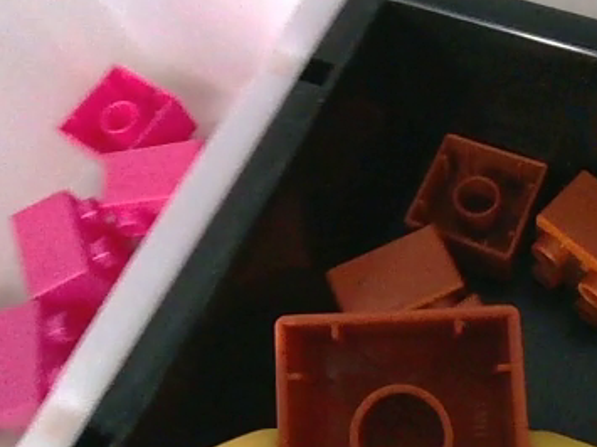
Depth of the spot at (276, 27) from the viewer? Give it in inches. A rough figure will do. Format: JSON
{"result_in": 8}
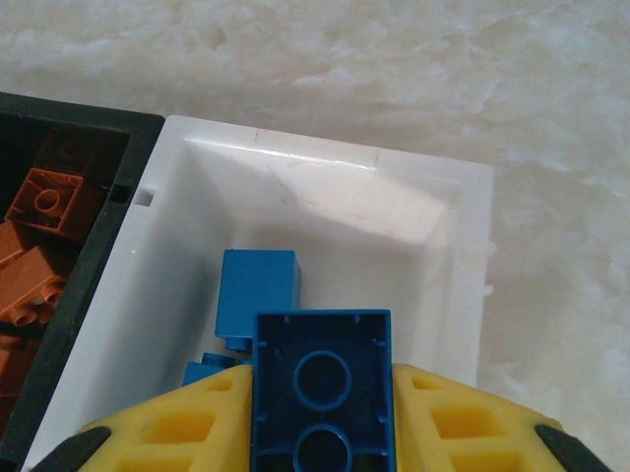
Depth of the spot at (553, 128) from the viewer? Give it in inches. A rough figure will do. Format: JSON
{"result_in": 9}
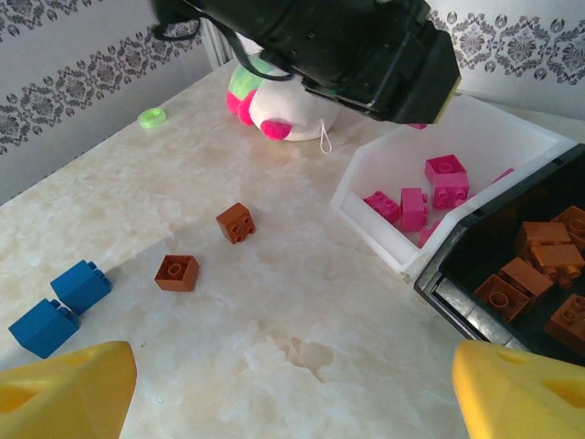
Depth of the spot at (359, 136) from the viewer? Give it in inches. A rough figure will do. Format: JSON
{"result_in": 19}
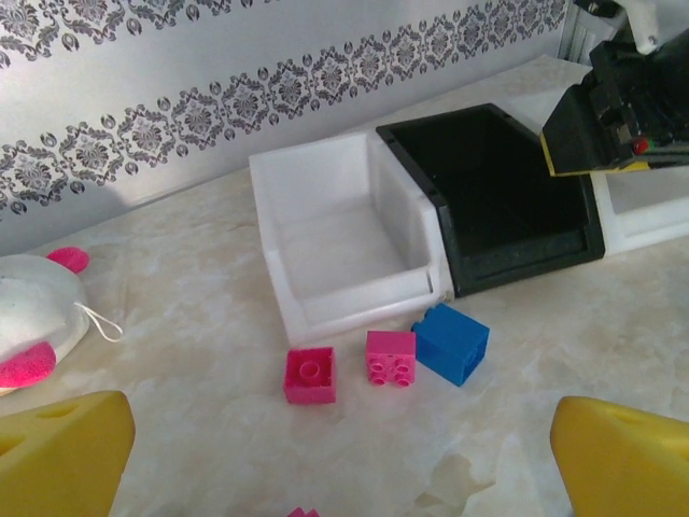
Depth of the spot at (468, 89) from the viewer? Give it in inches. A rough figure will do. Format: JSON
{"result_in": 25}
